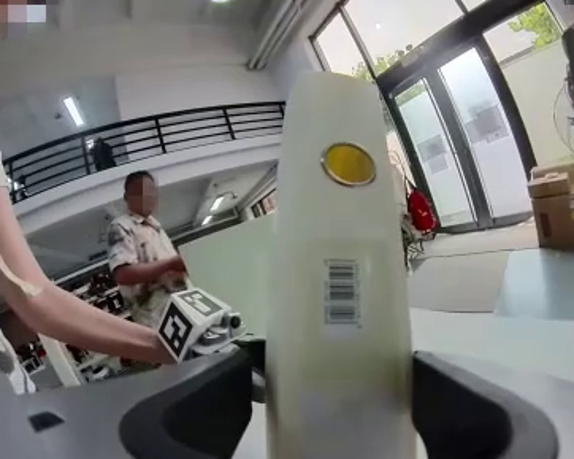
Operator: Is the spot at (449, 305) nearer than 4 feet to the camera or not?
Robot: No.
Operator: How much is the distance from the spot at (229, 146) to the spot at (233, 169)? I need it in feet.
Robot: The distance of the spot at (229, 146) from the spot at (233, 169) is about 1.3 feet.
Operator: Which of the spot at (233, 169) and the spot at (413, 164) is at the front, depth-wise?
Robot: Looking at the spot at (233, 169) and the spot at (413, 164), what sits nearer the lens is the spot at (413, 164).
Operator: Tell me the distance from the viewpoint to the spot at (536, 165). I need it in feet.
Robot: The spot at (536, 165) appears at a camera distance of 5.8 feet.
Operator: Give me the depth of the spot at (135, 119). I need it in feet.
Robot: The spot at (135, 119) appears at a camera distance of 11.9 feet.
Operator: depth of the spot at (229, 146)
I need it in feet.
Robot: From the lens, the spot at (229, 146) is about 13.4 feet away.
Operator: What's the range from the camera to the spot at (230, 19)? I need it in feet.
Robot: The camera is separated from the spot at (230, 19) by 14.1 feet.
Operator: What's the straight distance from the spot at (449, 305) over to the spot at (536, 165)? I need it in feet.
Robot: The Euclidean distance from the spot at (449, 305) to the spot at (536, 165) measures 6.8 feet.
